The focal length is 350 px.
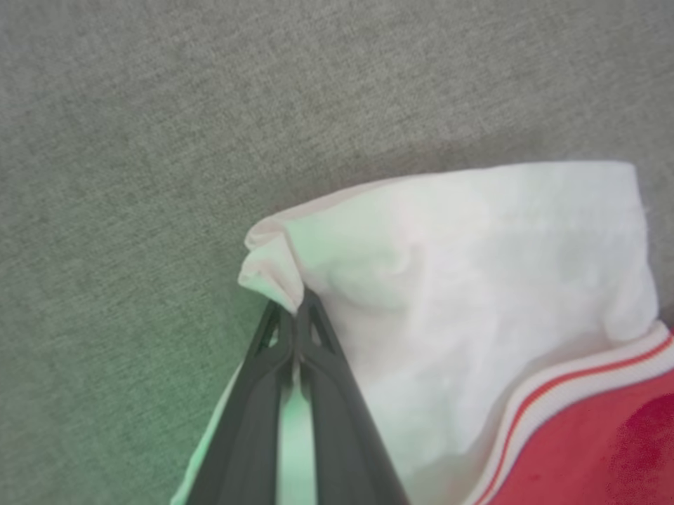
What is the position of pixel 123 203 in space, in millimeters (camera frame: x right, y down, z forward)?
(-65, -15, 99)

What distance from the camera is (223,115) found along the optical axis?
4.02 inches

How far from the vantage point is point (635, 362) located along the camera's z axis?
0.378 feet

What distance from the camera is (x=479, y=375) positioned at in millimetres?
110

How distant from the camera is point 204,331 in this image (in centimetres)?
10.6

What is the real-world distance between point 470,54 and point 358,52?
0.123ft

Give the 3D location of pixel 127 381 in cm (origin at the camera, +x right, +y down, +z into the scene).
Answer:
(-6.6, 4.1, 10.3)

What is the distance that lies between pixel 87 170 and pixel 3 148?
2.7cm

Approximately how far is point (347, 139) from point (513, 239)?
0.058 meters

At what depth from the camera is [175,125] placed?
100 mm

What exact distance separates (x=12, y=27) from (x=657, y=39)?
219 mm

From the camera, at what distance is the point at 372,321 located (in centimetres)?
10.3

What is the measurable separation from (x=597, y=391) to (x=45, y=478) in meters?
0.181

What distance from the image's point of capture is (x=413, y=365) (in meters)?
0.105

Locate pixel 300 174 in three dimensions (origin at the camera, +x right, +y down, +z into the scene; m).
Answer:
(-0.011, -0.024, 0.108)

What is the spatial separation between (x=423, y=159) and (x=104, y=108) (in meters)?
0.101

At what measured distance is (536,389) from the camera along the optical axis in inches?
4.44

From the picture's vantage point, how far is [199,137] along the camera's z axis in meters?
0.101
